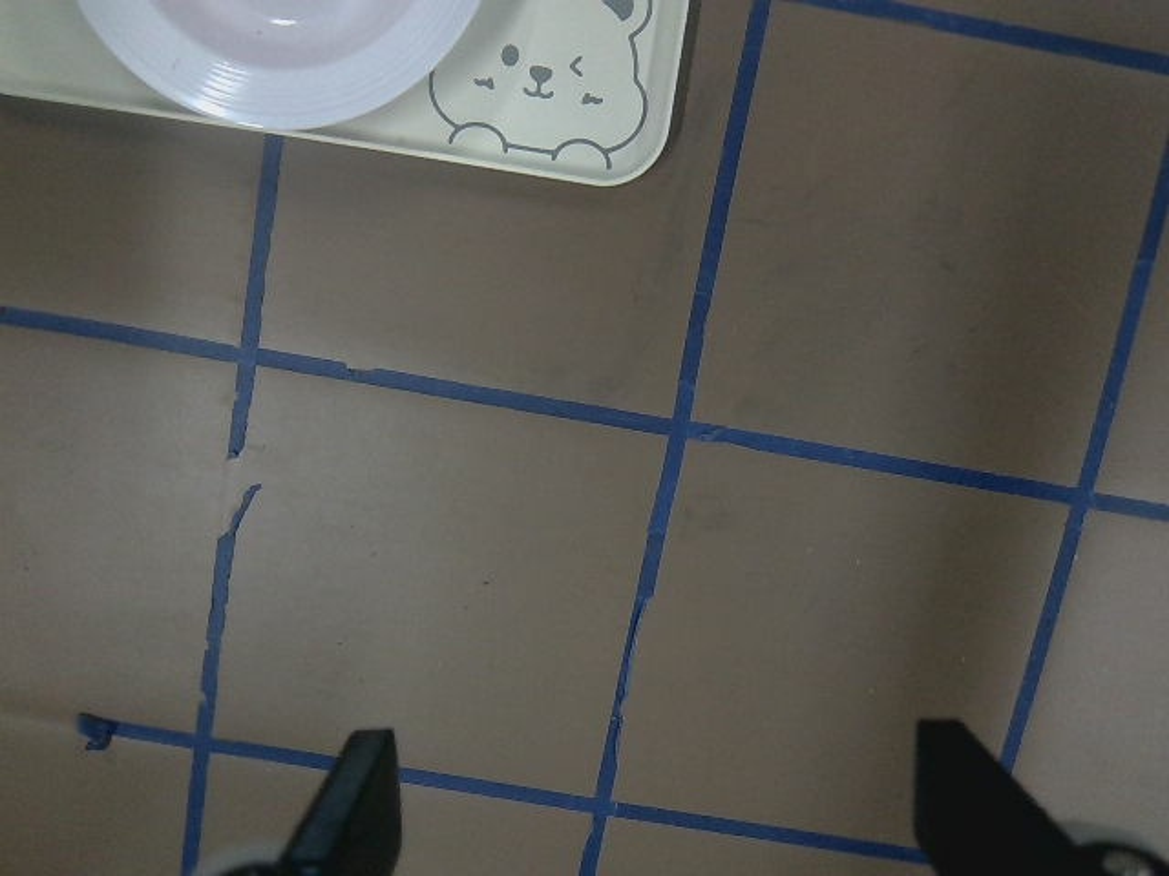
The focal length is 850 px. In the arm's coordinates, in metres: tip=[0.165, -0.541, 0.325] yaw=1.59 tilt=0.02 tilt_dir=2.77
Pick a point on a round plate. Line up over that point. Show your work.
Round plate: at (285, 64)
Where the gripper would land: (607, 484)
Offset right in the image ≈ -0.165 m
Offset up in the image ≈ 0.227 m
Image right, in the arm's axes = (cos(yaw), sin(yaw)) = (cos(1.59), sin(1.59)) = (-0.019, 1.000)
Image up, in the arm's axes = (-sin(yaw), cos(yaw)) = (-1.000, -0.019)
Move = offset right × image right + offset up × image up = -0.165 × (-0.019, 1.000) + 0.227 × (-1.000, -0.019) = (-0.224, -0.169) m
Target = tip + move = (0.165, -0.541) + (-0.224, -0.169) = (-0.059, -0.710) m
Distance to move = √((-0.224)² + (-0.169)²) = 0.281 m
Lined up to begin with (within 0.02 m)? 0.281 ≥ 0.02, so no
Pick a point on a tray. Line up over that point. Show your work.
Tray: at (558, 90)
Where the gripper would land: (607, 484)
Offset right in the image ≈ -0.023 m
Offset up in the image ≈ 0.213 m
Image right, in the arm's axes = (cos(yaw), sin(yaw)) = (cos(1.59), sin(1.59)) = (-0.019, 1.000)
Image up, in the arm's axes = (-sin(yaw), cos(yaw)) = (-1.000, -0.019)
Move = offset right × image right + offset up × image up = -0.023 × (-0.019, 1.000) + 0.213 × (-1.000, -0.019) = (-0.213, -0.027) m
Target = tip + move = (0.165, -0.541) + (-0.213, -0.027) = (-0.048, -0.568) m
Distance to move = √((-0.213)² + (-0.027)²) = 0.215 m
Lined up to begin with (within 0.02 m)? 0.215 ≥ 0.02, so no
